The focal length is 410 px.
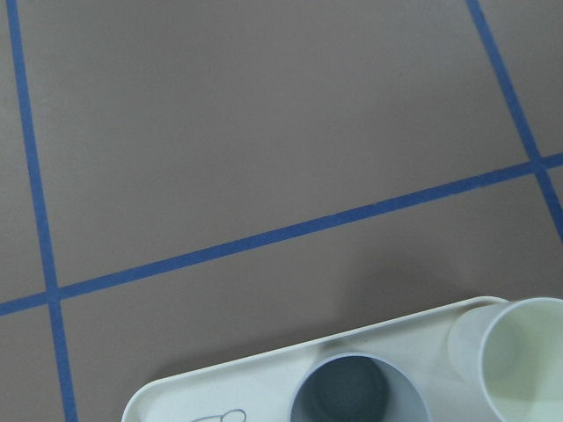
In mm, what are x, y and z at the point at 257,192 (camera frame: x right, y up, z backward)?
(-19, 17, -323)

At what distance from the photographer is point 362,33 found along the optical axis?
1.120 ft

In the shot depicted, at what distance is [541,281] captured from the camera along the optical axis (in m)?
0.298

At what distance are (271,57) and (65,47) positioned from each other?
0.181 metres

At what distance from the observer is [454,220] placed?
0.310m

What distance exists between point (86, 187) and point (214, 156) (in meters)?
0.107

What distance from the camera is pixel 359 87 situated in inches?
13.11

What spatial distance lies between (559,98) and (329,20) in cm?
19.5

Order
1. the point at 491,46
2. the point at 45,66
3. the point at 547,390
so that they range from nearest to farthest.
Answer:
the point at 547,390 → the point at 491,46 → the point at 45,66

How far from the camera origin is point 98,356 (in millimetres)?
307

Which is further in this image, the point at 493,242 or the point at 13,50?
the point at 13,50

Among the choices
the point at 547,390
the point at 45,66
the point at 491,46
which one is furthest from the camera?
the point at 45,66

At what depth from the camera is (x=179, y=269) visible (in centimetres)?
31.6

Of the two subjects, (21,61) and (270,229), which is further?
(21,61)

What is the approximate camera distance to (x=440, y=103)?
1.072 feet

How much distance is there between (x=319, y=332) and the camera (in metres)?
0.300

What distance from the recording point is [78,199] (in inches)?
13.01

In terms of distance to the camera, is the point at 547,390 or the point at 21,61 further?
the point at 21,61

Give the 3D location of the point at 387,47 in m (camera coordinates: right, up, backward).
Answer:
(0.087, 0.137, -0.338)

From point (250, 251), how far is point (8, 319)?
7.70 inches

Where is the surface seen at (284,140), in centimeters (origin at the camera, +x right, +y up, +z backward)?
(0.2, 5.9, -32.9)

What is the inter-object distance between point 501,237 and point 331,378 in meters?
0.164

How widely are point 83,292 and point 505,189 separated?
33.4cm
